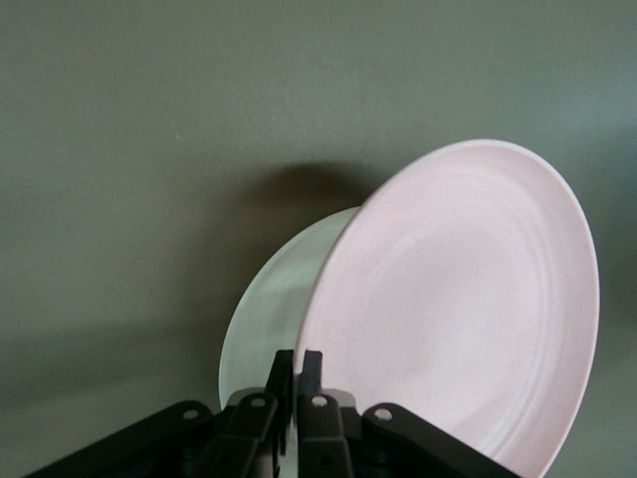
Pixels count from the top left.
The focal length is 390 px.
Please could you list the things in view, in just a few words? Pink plate, pale greenish-white plate, black gripper.
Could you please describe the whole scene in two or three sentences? A black robotic gripper reaches in from the bottom of the view, with its fingers at the edge of a pale pink plate. Behind the pink plate is a pale greenish-white plate, partly hidden from view. The background is a plain grey-green surface with soft, dark shadows.
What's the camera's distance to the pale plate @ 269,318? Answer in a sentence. Its depth is about 22.2cm.
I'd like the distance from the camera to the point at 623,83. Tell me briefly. 32.0cm or so.
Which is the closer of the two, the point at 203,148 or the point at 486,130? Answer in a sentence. Pretty sure it's the point at 203,148.
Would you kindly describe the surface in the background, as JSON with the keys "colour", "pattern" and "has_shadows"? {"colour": "grey-green", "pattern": "plain", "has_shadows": true}
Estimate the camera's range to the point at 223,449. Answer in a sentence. The camera is 9.1cm from the point at 223,449.
